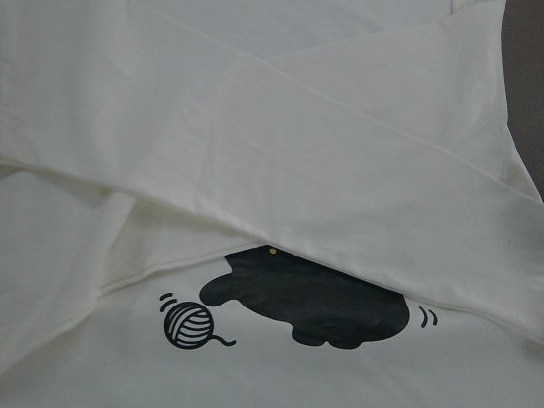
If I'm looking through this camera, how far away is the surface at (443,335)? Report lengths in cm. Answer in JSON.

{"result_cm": 34.2}

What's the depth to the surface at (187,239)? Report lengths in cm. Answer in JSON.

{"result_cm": 31.1}

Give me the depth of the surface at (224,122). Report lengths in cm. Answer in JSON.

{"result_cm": 34.4}

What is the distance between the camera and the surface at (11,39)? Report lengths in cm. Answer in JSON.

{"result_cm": 32.0}

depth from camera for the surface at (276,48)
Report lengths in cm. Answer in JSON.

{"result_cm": 38.1}

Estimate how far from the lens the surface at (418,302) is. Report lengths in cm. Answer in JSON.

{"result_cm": 34.4}

